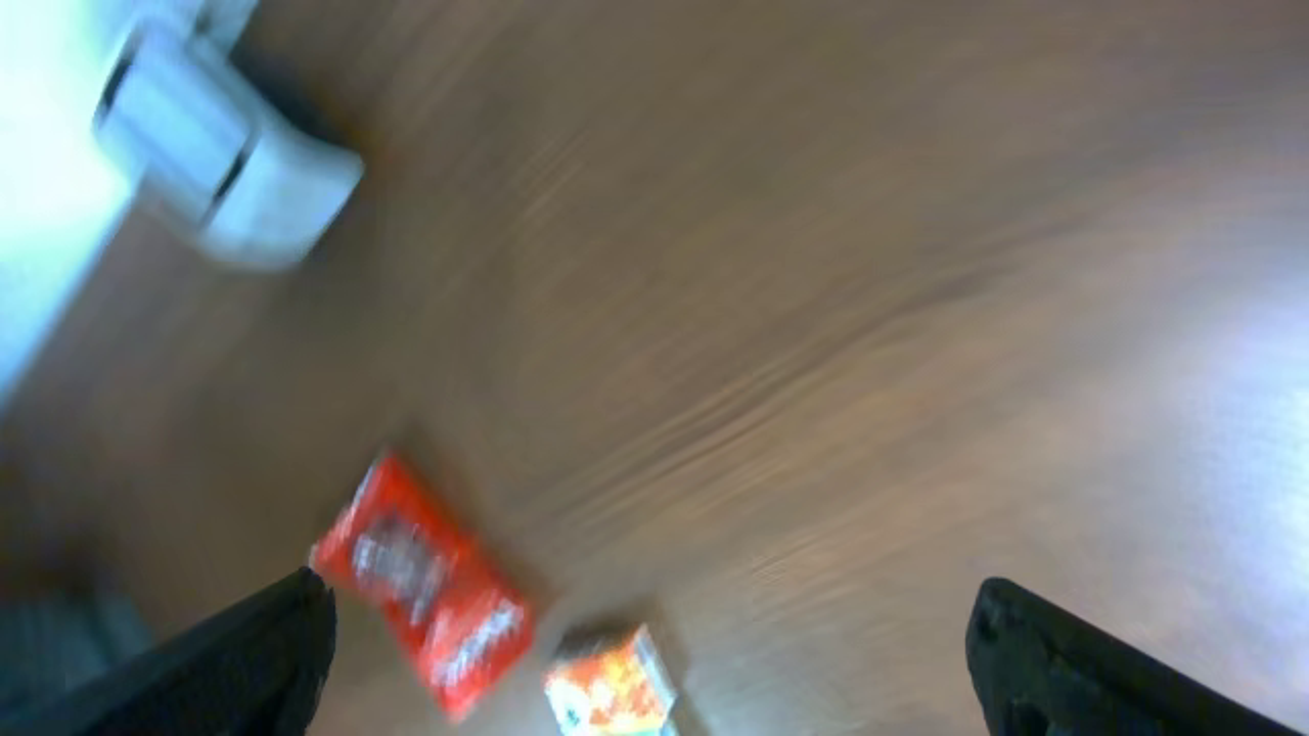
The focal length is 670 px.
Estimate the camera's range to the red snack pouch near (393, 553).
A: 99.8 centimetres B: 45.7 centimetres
B
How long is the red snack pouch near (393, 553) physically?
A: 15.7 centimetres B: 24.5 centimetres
A
